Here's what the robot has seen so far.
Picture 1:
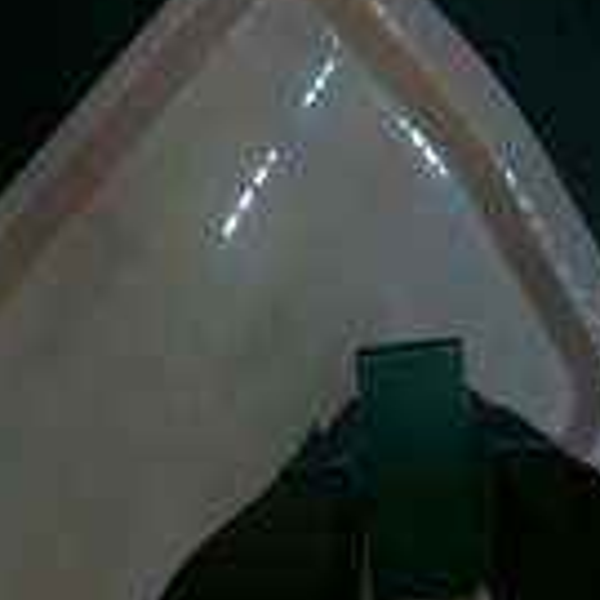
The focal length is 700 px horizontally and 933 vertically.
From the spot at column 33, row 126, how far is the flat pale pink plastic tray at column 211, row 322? 6.7 centimetres
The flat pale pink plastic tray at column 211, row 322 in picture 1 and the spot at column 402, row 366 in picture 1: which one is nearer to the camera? the spot at column 402, row 366 in picture 1
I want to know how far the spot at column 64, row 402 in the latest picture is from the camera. 19.4 centimetres
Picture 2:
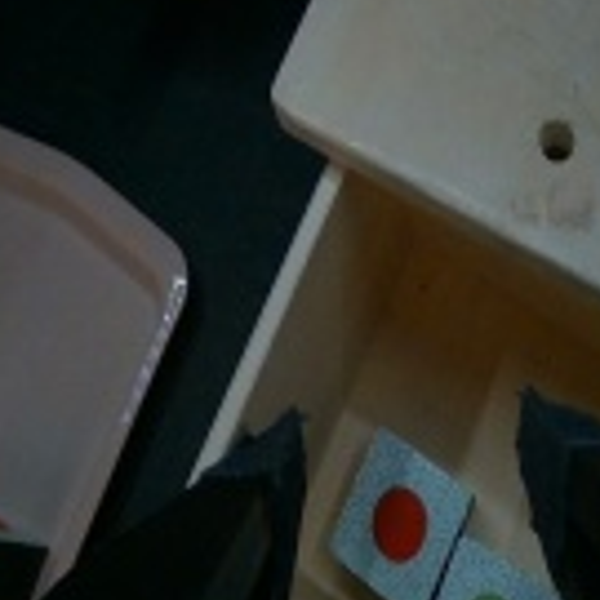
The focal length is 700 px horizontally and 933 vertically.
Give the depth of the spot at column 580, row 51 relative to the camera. 17.3 centimetres
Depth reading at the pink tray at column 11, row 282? 32.1 centimetres
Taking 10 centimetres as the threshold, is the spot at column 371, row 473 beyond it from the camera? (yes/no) yes
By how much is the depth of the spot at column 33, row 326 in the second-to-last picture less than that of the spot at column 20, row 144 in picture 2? 13.3 centimetres
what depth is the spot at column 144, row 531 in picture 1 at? 18.7 centimetres
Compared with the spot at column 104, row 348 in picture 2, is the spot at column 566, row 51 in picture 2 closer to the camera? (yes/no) yes
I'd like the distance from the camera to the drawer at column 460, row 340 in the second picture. 25.9 centimetres
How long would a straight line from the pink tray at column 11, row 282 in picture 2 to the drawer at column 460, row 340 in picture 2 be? 19.7 centimetres
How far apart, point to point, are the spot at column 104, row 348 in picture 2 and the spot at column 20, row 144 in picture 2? 8.6 centimetres
